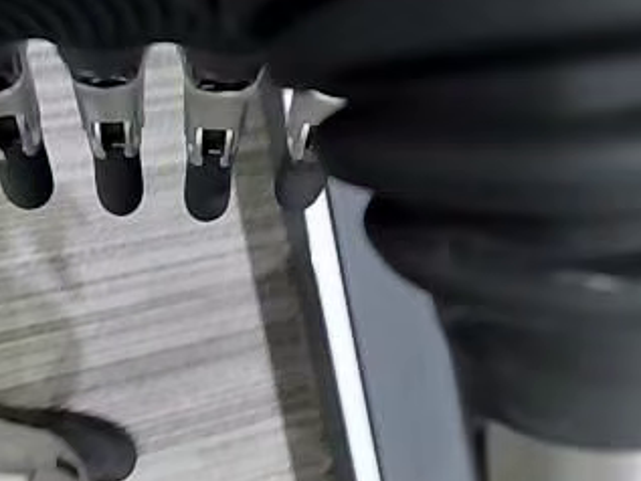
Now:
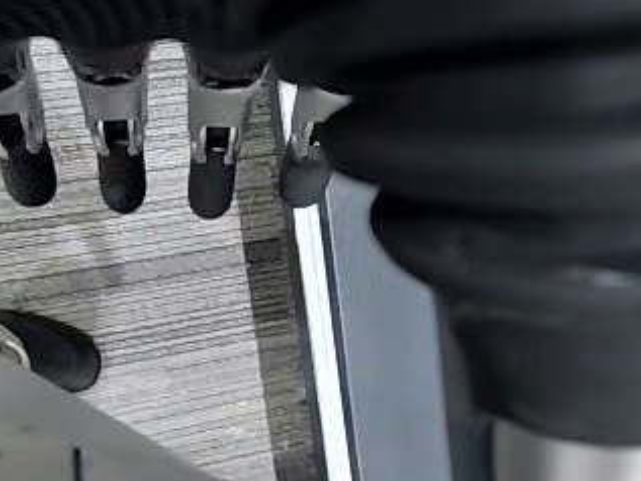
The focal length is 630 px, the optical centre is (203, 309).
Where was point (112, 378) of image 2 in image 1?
[148, 465]
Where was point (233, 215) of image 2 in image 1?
[253, 300]
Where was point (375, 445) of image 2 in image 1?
out of view
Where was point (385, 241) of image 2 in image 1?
on the gripper
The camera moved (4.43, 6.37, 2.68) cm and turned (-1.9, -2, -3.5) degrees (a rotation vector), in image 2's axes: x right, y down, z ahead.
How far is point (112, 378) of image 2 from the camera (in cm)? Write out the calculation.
Match in image 1: (148, 465)
Lens distortion: small
Without the rotation = (148, 465) rotated by (1.9, 2, 3.5) degrees = (162, 440)
Parallax in y = 440 - 378 = 62 px
Pixels from centre = 440 - 309 = 131 px
Depth = (focal length × move down - pixels from centre × move ahead) / parallax = (630 × 6.37 - 131 × 2.68) / 62 = (4013.1 - 351.08) / 62 = 3662.02 / 62 = 59.1 cm
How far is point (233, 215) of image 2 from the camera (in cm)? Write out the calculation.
Match in image 1: (253, 300)
Lens distortion: small
Without the rotation = (253, 300) rotated by (1.9, 2, 3.5) degrees = (276, 283)
Parallax in y = 283 - 215 = 68 px
Pixels from centre = 283 - 309 = -26 px
Depth = (focal length × move down - pixels from centre × move ahead) / parallax = (630 × 6.37 - (-26) × 2.68) / 68 = (4013.1 - (-69.68)) / 68 = 4082.78 / 68 = 60.0 cm
